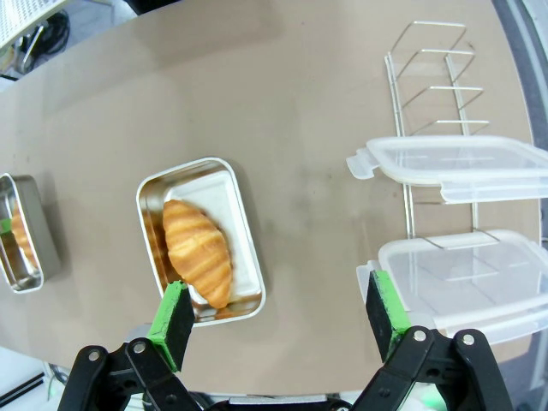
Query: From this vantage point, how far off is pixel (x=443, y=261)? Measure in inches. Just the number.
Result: 11.4
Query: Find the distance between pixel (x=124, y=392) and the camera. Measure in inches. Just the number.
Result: 3.4
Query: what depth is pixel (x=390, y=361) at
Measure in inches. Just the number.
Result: 3.0
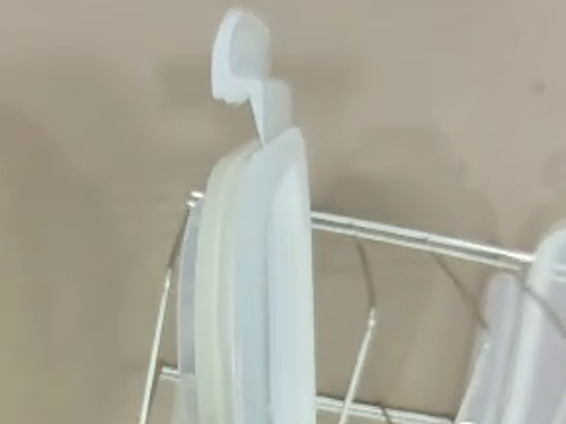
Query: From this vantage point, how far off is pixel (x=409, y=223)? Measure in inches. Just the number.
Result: 13.0
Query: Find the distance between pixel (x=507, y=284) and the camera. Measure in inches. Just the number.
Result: 13.3
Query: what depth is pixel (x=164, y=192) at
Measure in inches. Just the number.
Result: 12.7
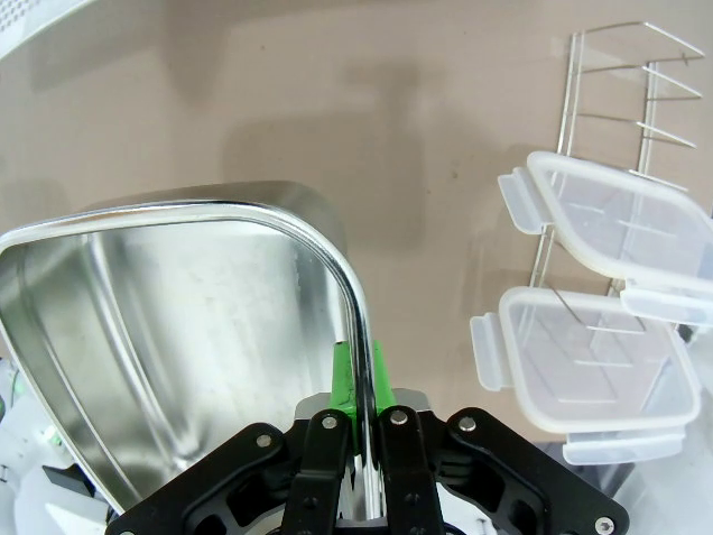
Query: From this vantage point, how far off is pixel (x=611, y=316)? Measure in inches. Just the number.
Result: 12.8
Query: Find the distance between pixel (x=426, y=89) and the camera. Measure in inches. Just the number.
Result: 12.1
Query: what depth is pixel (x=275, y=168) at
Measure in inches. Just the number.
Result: 13.3
